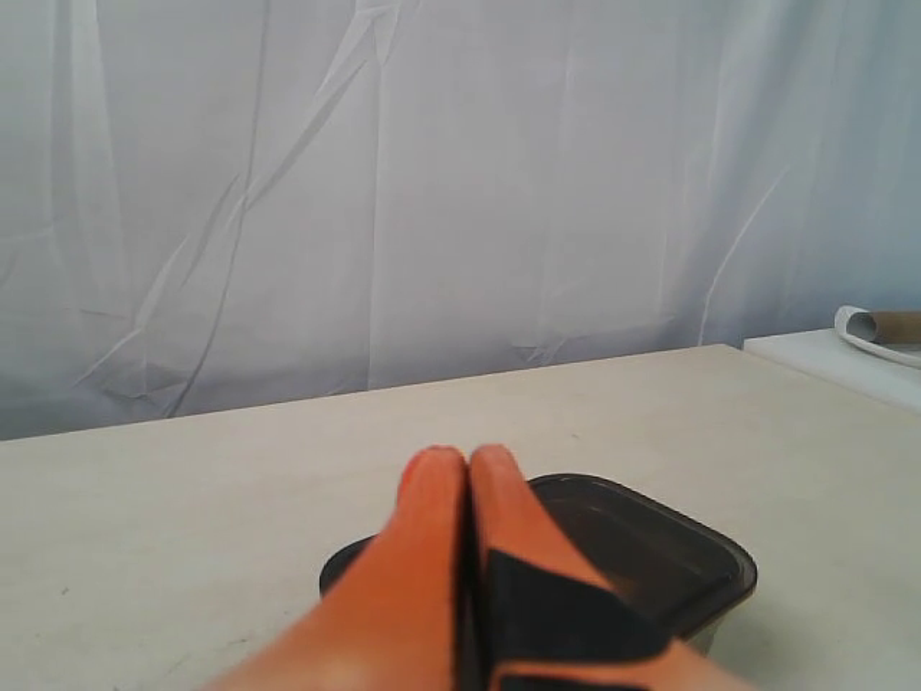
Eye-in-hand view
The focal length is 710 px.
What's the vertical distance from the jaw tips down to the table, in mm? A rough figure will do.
243 millimetres
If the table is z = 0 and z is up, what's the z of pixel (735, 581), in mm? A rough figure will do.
77 millimetres
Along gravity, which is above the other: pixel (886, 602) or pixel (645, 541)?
Pixel (645, 541)
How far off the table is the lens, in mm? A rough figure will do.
305 millimetres
